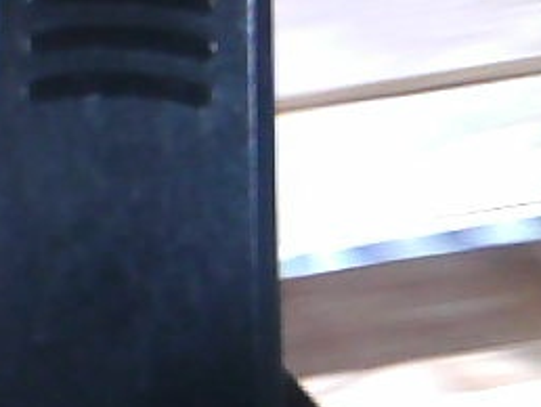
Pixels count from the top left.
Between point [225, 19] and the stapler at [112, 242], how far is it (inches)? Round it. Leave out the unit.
1
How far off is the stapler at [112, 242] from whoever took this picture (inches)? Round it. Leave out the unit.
5
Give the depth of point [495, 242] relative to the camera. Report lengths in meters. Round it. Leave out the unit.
1.24
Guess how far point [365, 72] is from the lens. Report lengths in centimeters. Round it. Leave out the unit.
84
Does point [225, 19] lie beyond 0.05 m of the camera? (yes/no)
Yes.
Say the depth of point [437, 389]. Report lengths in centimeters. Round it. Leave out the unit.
110
